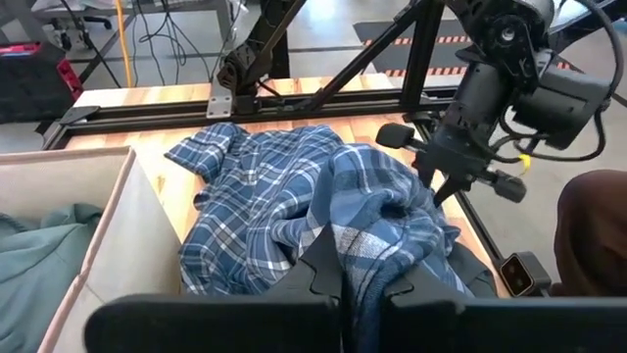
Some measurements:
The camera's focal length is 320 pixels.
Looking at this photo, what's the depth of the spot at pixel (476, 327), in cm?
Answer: 3.5
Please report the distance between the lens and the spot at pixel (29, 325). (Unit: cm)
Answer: 24.3
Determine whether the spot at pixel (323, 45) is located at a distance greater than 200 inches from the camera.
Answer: Nope
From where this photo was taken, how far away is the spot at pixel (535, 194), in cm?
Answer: 144.0
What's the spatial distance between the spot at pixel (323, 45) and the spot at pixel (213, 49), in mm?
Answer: 911
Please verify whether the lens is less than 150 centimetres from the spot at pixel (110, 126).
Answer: Yep
